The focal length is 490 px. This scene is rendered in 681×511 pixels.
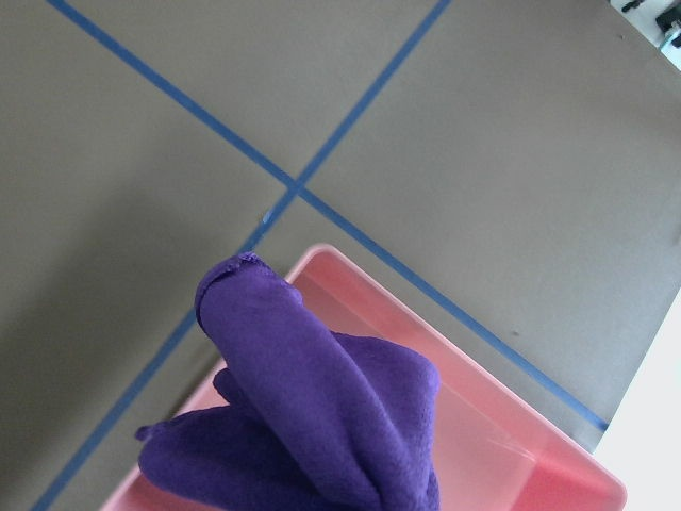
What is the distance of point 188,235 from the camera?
41.7cm

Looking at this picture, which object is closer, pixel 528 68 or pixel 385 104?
pixel 385 104

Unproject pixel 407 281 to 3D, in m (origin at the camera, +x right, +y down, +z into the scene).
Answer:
(0.061, 0.026, 0.462)

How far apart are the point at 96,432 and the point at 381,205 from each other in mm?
305

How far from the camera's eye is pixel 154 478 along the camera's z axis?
215 millimetres

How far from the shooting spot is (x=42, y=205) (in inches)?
15.43

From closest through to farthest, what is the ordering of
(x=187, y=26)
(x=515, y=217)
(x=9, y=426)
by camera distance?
(x=9, y=426)
(x=187, y=26)
(x=515, y=217)

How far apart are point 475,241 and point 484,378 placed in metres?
0.160

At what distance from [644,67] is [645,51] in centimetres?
2.0

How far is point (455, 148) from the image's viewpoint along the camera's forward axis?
1.605 ft

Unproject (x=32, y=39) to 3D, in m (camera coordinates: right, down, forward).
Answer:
(-0.254, -0.176, 0.402)

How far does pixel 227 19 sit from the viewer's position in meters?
0.445

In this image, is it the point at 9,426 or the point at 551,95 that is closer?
the point at 9,426

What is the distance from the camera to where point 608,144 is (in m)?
0.535

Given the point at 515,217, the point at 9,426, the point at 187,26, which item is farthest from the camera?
the point at 515,217

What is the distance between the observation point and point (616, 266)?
0.521 meters

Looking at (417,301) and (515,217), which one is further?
(515,217)

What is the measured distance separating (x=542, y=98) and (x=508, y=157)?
8.0cm

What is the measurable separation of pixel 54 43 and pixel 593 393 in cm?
59.3

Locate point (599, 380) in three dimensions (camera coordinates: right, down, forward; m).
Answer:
(0.263, 0.129, 0.502)

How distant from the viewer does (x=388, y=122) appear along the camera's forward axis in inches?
18.66

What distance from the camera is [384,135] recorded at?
0.472m

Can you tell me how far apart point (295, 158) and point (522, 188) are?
0.235 metres
